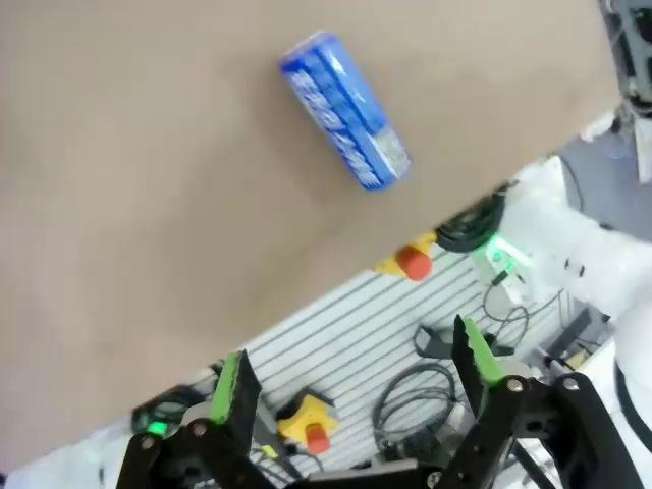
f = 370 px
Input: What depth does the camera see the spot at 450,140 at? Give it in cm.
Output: Around 35.8 centimeters
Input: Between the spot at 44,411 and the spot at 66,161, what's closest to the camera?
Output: The spot at 66,161
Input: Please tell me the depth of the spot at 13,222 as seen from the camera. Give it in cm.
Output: Around 26.3 centimeters
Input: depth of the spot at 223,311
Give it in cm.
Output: Around 36.1 centimeters
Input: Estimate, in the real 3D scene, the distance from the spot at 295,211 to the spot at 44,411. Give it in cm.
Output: Around 41.8 centimeters
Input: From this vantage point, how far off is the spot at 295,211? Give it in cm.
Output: Around 34.3 centimeters
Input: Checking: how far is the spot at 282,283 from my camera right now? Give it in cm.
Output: Around 36.7 centimeters
